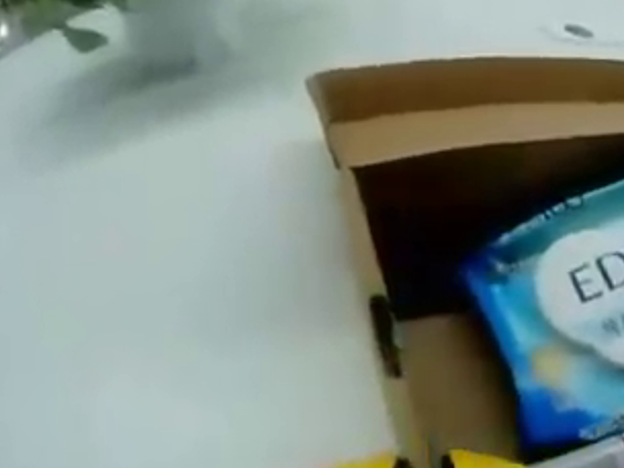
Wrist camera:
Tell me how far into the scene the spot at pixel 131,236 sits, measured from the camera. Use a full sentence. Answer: From where the picture was taken, the spot at pixel 131,236 is about 308 mm away.
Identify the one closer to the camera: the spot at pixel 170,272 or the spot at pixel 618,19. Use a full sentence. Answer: Of the two, the spot at pixel 170,272 and the spot at pixel 618,19, the one nearest the camera is the spot at pixel 170,272.
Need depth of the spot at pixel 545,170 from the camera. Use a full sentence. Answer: From the lens, the spot at pixel 545,170 is about 179 mm away.
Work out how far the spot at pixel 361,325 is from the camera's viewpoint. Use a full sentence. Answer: From the viewpoint of this photo, the spot at pixel 361,325 is 225 mm away.
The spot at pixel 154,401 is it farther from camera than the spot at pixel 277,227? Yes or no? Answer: No.
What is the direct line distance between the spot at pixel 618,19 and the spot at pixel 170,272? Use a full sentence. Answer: A string stretched from the spot at pixel 618,19 to the spot at pixel 170,272 would measure 653 mm.
